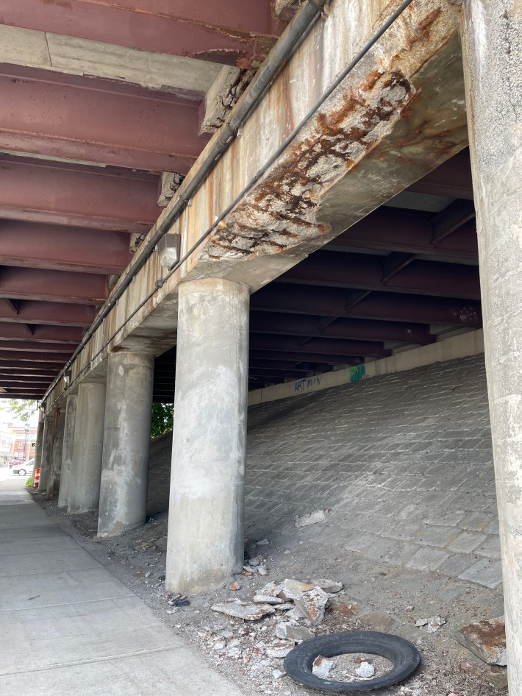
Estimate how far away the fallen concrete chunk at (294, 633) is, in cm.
431.6
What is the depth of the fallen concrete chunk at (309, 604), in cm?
468.0
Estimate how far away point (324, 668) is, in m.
3.75
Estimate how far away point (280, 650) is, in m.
4.14
